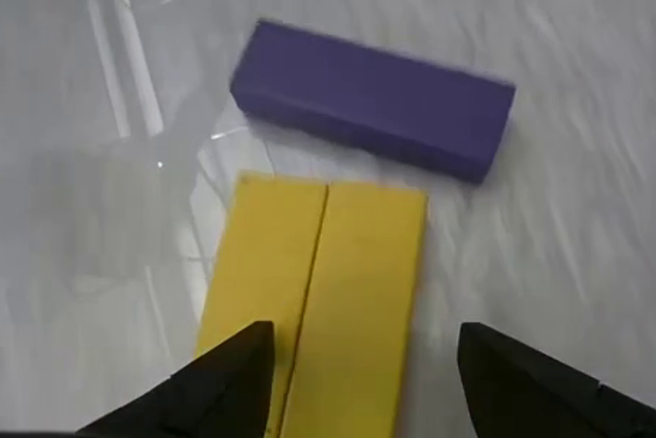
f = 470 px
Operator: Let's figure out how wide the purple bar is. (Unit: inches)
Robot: 1.1 inches
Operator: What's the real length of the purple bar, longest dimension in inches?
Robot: 3.0 inches
